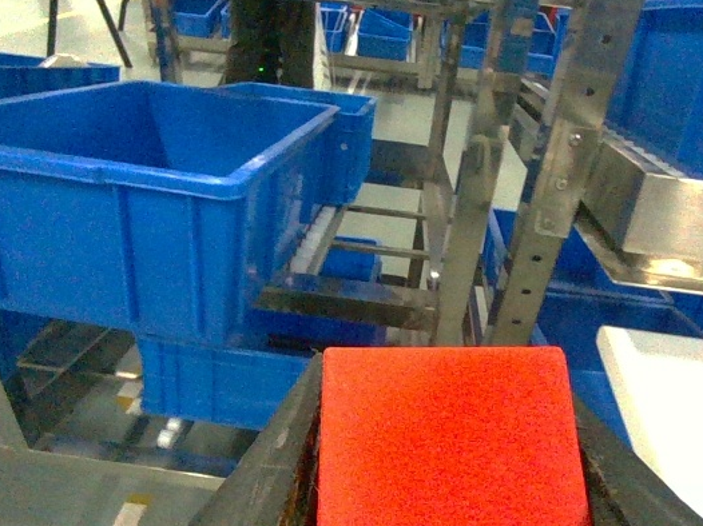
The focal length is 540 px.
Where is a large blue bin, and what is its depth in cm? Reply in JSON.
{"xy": [139, 208], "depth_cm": 45.3}
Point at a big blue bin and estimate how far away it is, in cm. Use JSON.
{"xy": [350, 132], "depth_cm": 91.2}
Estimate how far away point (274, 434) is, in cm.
7.0
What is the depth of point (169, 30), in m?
1.213
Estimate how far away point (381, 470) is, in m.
0.070
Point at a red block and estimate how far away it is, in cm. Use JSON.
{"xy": [452, 462], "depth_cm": 7.1}
